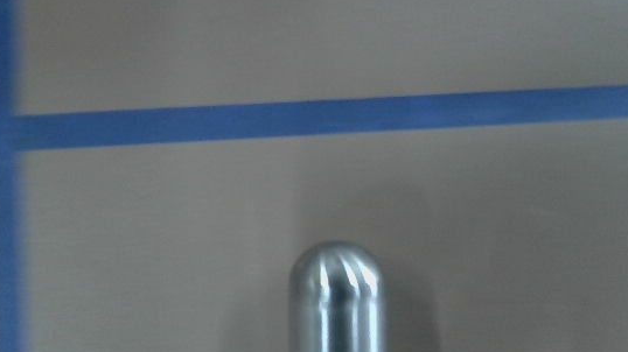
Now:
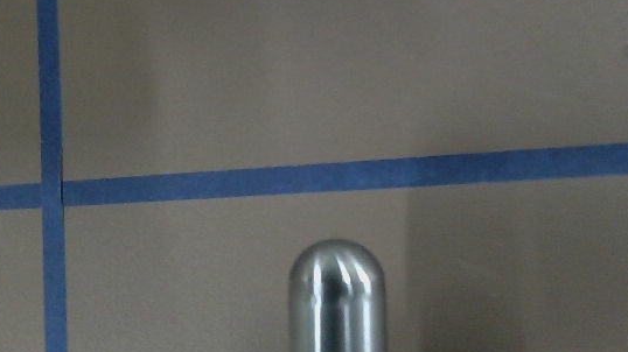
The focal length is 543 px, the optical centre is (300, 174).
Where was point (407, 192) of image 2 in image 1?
[598, 128]
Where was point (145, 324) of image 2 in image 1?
[249, 299]
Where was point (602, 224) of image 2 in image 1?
out of view
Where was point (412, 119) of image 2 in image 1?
[606, 38]
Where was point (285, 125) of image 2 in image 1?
[444, 38]
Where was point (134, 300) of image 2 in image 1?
[233, 268]
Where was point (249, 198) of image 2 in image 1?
[395, 133]
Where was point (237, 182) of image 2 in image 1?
[378, 112]
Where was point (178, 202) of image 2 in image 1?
[294, 137]
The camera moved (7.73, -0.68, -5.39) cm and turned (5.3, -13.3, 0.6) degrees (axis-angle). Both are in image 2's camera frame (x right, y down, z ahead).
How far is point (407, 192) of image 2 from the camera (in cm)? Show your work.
Same point in image 1: (598, 128)
Lens distortion: small
Corrected for the turn = (598, 128) rotated by (-5.3, 13.3, -0.6) degrees = (788, 170)
Shift in x = 788 - 407 = 381 px
Pixels from centre = 788 - 300 = 488 px
Depth = (focal length × move right - pixels from centre × move ahead) / shift = (543 × 7.73 - 488 × (-5.39)) / 381 = (4197.39 - (-2630.32)) / 381 = 6827.71 / 381 = 17.9 cm
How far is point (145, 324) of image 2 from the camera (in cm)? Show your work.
Same point in image 1: (249, 299)
Lens distortion: small
Corrected for the turn = (249, 299) rotated by (-5.3, 13.3, -0.6) degrees = (378, 354)
Shift in x = 378 - 145 = 233 px
Pixels from centre = 378 - 300 = 78 px
Depth = (focal length × move right - pixels from centre × move ahead) / shift = (543 × 7.73 - 78 × (-5.39)) / 233 = (4197.39 - (-420.42)) / 233 = 4617.81 / 233 = 19.8 cm
